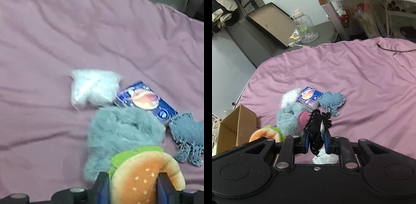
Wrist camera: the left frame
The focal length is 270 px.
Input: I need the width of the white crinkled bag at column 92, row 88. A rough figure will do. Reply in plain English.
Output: For the white crinkled bag at column 92, row 88, the width is 6 cm.
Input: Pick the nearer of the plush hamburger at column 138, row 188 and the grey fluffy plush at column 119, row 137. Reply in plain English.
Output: Out of the plush hamburger at column 138, row 188 and the grey fluffy plush at column 119, row 137, closest to the camera is the plush hamburger.
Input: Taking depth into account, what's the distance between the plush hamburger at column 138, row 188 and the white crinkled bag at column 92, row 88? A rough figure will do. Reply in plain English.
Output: The distance of the plush hamburger at column 138, row 188 from the white crinkled bag at column 92, row 88 is about 22 cm.
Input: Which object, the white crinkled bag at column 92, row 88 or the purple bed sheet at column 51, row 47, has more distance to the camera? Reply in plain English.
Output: Between the white crinkled bag at column 92, row 88 and the purple bed sheet at column 51, row 47, the more distant from the lens is the purple bed sheet.
